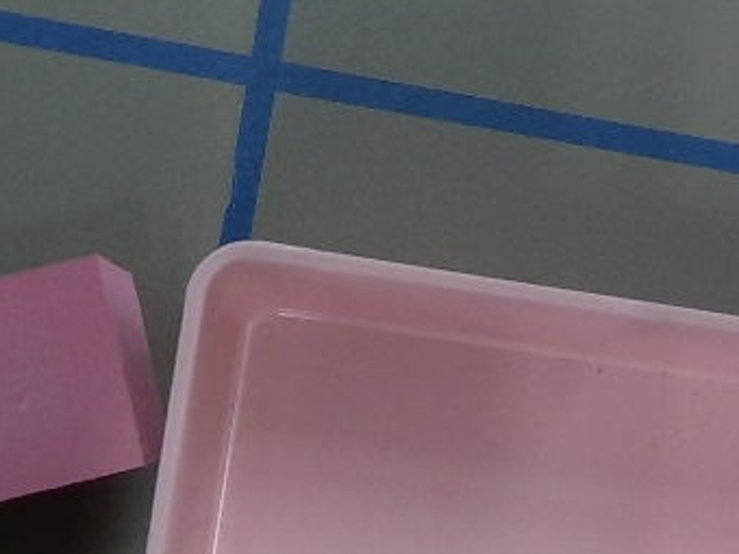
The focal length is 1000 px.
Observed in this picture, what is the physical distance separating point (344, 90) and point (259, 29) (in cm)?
3.5

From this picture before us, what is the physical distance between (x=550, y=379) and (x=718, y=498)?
0.07 m

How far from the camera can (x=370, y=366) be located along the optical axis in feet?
1.10

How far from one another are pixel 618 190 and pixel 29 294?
199 mm

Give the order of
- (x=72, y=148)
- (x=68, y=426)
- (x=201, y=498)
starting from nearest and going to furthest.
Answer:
(x=68, y=426), (x=201, y=498), (x=72, y=148)

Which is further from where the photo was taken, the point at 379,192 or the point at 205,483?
the point at 379,192

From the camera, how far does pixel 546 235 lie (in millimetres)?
348

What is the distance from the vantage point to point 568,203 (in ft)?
1.15

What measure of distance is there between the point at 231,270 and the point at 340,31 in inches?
5.23

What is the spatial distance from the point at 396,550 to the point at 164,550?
12.0 centimetres

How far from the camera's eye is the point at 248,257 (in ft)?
0.77

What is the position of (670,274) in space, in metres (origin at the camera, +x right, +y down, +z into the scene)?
(0.105, -0.001, 0.352)

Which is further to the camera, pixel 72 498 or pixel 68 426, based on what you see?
pixel 72 498

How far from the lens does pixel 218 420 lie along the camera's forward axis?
32.1 centimetres

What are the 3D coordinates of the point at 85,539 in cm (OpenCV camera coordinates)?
(-9.4, 8.7, 32.5)

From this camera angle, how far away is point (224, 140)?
0.34 metres

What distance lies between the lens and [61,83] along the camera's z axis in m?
0.34

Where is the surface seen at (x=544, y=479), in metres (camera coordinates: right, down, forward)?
(0.060, 0.069, 0.339)

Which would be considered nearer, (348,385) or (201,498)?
(201,498)

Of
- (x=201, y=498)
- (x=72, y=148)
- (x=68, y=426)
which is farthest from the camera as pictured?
(x=72, y=148)

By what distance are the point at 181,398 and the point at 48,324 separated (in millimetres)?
64

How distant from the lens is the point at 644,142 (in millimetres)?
354

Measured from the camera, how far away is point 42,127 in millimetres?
335
